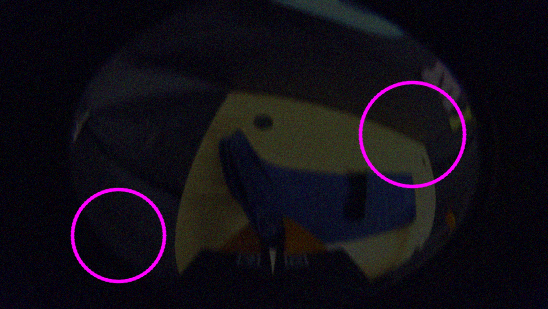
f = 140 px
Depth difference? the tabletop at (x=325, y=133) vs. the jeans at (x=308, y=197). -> 10.4 cm
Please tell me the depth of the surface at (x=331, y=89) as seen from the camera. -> 31.6 cm
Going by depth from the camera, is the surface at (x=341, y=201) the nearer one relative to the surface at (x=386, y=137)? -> yes
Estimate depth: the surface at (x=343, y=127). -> 40.0 cm
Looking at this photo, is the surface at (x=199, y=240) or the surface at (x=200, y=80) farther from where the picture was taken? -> the surface at (x=200, y=80)
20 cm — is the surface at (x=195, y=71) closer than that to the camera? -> no
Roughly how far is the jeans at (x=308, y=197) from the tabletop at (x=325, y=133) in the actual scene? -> 22.2 cm
